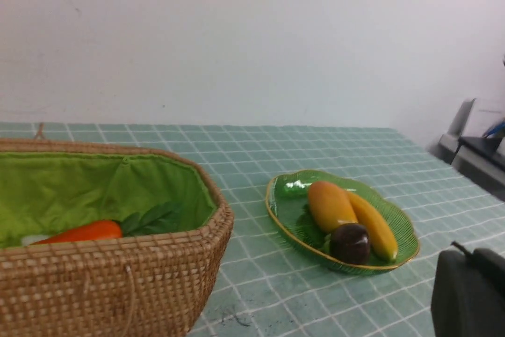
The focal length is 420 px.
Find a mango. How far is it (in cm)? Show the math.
Position in the image: (331, 209)
Edge pixels: (310, 212), (347, 197)
Span in pixels = sqrt((347 - 310)^2 + (212 - 197)^2) = 40 px
Physical span: about 6.1 cm
Depth = focal length * physical span / span in pixels = 420 * 6.1 / 40 = 64.0 cm
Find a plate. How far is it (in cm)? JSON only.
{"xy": [287, 185], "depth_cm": 68.5}
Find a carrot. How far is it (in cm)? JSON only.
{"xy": [103, 230], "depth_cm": 41.8}
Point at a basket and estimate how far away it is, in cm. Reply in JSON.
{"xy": [117, 287], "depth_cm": 32.9}
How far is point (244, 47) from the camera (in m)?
0.808
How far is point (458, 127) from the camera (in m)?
1.405
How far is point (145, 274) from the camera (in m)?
0.337
